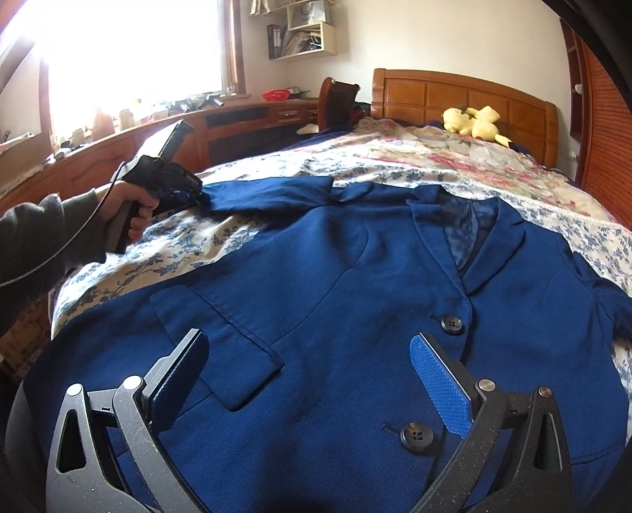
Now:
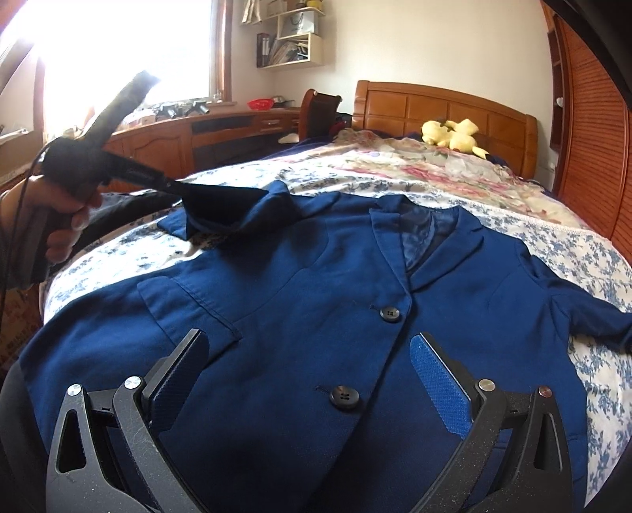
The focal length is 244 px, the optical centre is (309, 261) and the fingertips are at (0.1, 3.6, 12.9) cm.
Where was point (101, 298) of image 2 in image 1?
[108, 314]
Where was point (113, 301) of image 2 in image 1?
[121, 317]
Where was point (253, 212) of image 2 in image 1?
[283, 206]
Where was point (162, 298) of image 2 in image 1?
[181, 313]
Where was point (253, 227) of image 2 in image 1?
[283, 223]
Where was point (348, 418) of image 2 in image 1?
[422, 464]
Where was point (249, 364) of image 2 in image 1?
[298, 400]
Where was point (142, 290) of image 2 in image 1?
[155, 303]
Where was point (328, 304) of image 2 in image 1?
[383, 314]
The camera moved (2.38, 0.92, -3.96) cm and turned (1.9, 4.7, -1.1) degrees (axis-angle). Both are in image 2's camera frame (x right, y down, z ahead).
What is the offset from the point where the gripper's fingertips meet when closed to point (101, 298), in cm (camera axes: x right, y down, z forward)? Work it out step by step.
Match in image 1: (108, 314)
Lens distortion: too large to triangulate
Depth by eye ≈ 17.8 cm
Right of the camera ≈ -21.1 cm
Down from the camera ≈ 3.8 cm
Offset = (right, down, depth) − fingertips = (-21.1, 3.8, 17.8) − (0.1, 3.6, 12.9) = (-21.2, 0.2, 4.9) cm
Would closing now pinch that exact spot? no
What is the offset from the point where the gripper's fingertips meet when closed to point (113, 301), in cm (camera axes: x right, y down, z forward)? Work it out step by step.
Match in image 1: (121, 317)
Lens distortion: too large to triangulate
Depth by eye ≈ 18.1 cm
Right of the camera ≈ -19.5 cm
Down from the camera ≈ 4.0 cm
Offset = (right, down, depth) − fingertips = (-19.5, 4.0, 18.1) − (0.1, 3.6, 12.9) = (-19.6, 0.4, 5.2) cm
Would closing now pinch that exact spot? no
